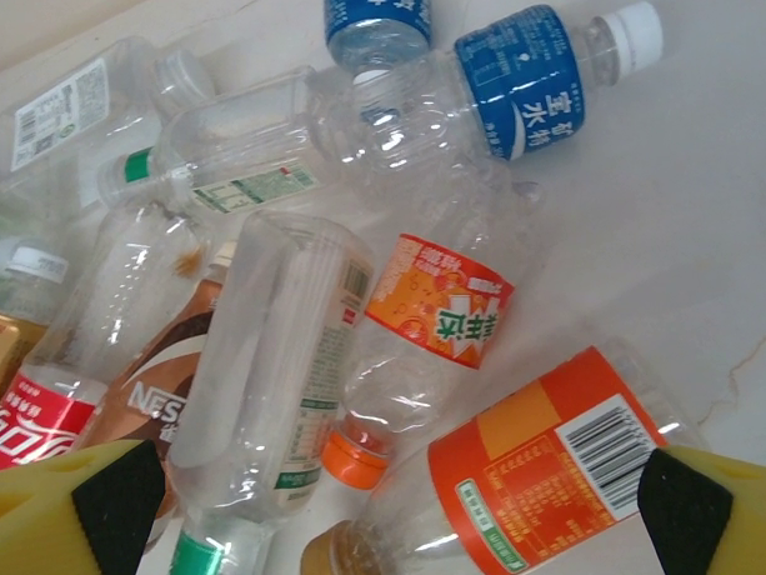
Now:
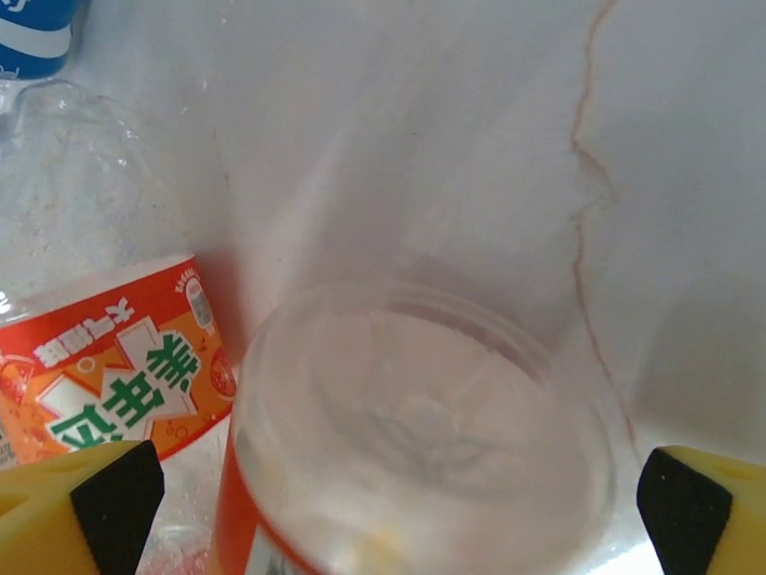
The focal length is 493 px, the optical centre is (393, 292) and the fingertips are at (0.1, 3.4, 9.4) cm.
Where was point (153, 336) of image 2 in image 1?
[494, 309]
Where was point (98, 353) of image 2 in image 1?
[484, 298]
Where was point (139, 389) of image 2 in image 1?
[479, 326]
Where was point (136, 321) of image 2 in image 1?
[497, 297]
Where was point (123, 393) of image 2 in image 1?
[475, 321]
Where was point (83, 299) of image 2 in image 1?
[494, 271]
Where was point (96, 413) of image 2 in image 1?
[463, 321]
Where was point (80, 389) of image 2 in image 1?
[469, 306]
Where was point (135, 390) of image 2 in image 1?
[478, 325]
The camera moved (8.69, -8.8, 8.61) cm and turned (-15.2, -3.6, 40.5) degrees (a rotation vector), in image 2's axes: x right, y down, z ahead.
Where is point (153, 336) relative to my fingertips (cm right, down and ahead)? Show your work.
In image 1: (494, 309)
Lens distortion: small
Corrected for the turn = (494, 309) rotated by (15.2, 3.6, -40.5) degrees = (469, 100)
Disparity in x = 469 - 153 = 316 px
Pixels from centre = 469 - 393 = 76 px
Depth = (focal length * move right - pixels from centre * move ahead) / disparity = (493 * 8.69 - 76 * 8.61) / 316 = (4284.17 - 654.36) / 316 = 3629.81 / 316 = 11.5 cm
Right of the camera = (x - centre x) * depth / focal length = (153 - 393) * 11.5 / 493 = -5.6 cm
Down from the camera = (y - centre y) * depth / focal length = (336 - 292) * 11.5 / 493 = 1.0 cm
Offset = (right, down, depth) - fingertips = (-5.6, 1.0, 11.5) - (0.1, 3.4, 9.4) = (-5.7, -2.4, 2.1) cm
Between the fingers? no
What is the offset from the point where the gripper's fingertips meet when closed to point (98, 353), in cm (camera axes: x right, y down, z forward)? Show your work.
In image 1: (484, 298)
Lens distortion: small
Corrected for the turn = (484, 298) rotated by (15.2, 3.6, -40.5) degrees = (454, 98)
Disparity in x = 454 - 98 = 356 px
Pixels from centre = 454 - 393 = 61 px
Depth = (focal length * move right - pixels from centre * move ahead) / disparity = (493 * 8.69 - 61 * 8.61) / 356 = (4284.17 - 525.21) / 356 = 3758.96 / 356 = 10.6 cm
Right of the camera = (x - centre x) * depth / focal length = (98 - 393) * 10.6 / 493 = -6.3 cm
Down from the camera = (y - centre y) * depth / focal length = (353 - 292) * 10.6 / 493 = 1.3 cm
Offset = (right, down, depth) - fingertips = (-6.3, 1.3, 10.6) - (0.1, 3.4, 9.4) = (-6.4, -2.1, 1.2) cm
Between the fingers? no
